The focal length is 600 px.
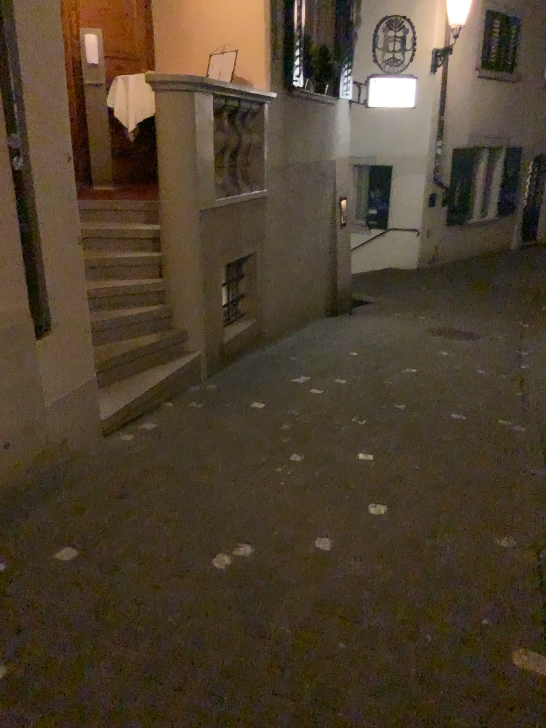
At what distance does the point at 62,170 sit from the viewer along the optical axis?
2994mm

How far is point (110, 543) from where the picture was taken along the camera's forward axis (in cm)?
254

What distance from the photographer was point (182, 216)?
4.60m

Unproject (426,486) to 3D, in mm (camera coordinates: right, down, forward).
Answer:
(866, 729, 3363)

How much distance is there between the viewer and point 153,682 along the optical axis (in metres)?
1.81

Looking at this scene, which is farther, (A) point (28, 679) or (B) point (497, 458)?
(B) point (497, 458)

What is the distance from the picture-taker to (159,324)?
15.6 feet

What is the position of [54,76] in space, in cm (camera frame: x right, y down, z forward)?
(-103, -133, 285)

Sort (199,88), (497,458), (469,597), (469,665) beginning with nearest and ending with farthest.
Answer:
1. (469,665)
2. (469,597)
3. (497,458)
4. (199,88)

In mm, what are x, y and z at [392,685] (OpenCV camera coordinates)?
(379, 1035, 1887)

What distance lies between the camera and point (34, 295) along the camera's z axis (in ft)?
9.70

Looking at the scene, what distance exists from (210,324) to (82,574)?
2.84 m

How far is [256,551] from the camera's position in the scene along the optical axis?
2562 millimetres

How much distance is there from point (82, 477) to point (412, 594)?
1.73m

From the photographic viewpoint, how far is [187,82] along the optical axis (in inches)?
168

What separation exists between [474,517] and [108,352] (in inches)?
105

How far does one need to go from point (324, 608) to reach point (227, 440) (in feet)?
5.51

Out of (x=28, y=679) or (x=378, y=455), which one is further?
(x=378, y=455)

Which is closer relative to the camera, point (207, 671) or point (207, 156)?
point (207, 671)

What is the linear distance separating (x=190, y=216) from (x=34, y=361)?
2019 millimetres

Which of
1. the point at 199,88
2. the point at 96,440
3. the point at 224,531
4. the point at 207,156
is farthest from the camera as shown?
the point at 207,156

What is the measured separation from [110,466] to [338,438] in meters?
1.49

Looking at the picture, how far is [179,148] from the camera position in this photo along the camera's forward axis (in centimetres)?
446
